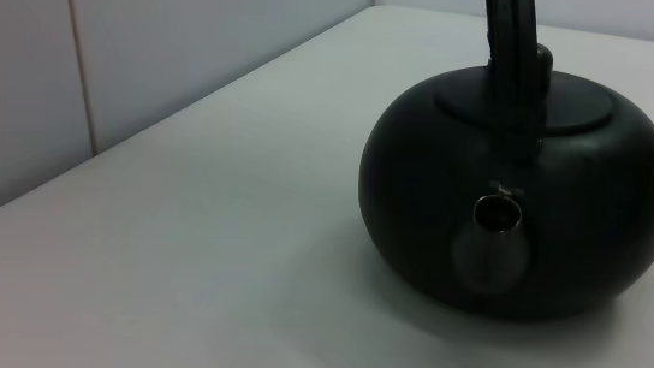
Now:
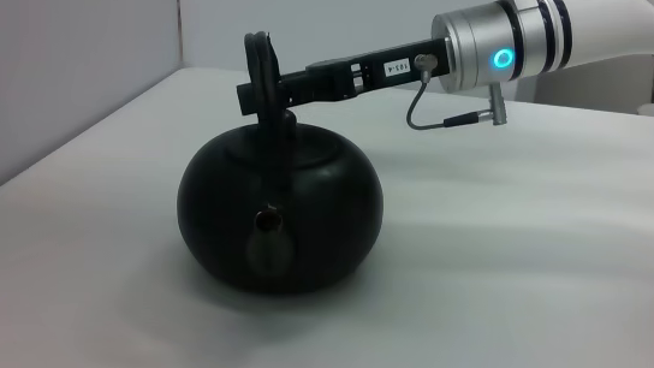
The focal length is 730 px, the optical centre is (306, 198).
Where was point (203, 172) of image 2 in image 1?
[400, 128]
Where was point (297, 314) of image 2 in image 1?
[519, 350]
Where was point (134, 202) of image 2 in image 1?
[301, 161]
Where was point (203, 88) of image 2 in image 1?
[396, 30]
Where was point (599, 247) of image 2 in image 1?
out of view
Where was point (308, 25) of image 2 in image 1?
out of view
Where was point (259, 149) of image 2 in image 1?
[488, 100]
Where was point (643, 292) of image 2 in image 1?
out of view
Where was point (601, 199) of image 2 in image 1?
out of view
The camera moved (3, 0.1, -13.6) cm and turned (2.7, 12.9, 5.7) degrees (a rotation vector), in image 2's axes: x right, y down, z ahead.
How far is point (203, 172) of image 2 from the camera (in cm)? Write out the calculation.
Match in image 1: (400, 128)
Lens distortion: small
Without the rotation = (400, 128) rotated by (-2.7, -12.9, -5.7) degrees = (229, 162)
Parallax in x = 229 − 203 = 26 px
Pixels from centre = 229 − 306 = -77 px
Depth = (focal length × move right − pixels from centre × move ahead) ÷ parallax = (730 × 3 − (-77) × (-13.6)) ÷ 26 = (2190 − 1047.2) ÷ 26 = 1142.8 ÷ 26 = 44.0 cm
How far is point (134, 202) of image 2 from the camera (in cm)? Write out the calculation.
Match in image 1: (301, 161)
Lens distortion: small
Without the rotation = (301, 161) rotated by (-2.7, -12.9, -5.7) degrees = (132, 204)
Parallax in x = 132 − 134 = -2 px, too small to triangulate
Estimated depth ≈ 57.6 cm
